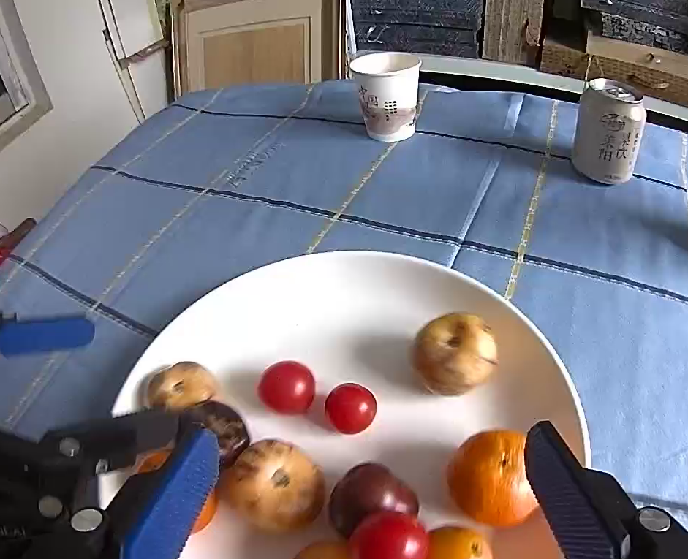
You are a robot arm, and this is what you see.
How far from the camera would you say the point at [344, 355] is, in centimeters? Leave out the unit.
27.3

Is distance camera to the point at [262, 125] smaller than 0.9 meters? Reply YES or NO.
YES.

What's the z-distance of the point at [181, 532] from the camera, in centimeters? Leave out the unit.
8.7

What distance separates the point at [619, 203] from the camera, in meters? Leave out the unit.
0.351

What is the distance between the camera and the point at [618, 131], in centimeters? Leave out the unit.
32.7

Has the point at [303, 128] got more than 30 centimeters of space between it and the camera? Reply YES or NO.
YES.

